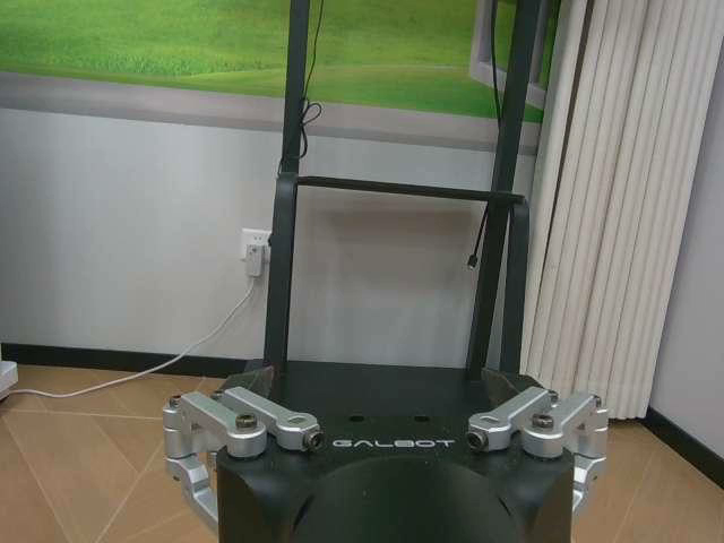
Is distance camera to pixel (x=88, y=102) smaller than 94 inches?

Yes.

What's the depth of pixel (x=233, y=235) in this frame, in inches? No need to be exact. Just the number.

47

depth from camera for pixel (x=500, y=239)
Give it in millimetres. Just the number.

1101

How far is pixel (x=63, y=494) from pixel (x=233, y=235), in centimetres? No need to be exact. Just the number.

67

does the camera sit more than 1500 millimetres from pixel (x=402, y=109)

No.

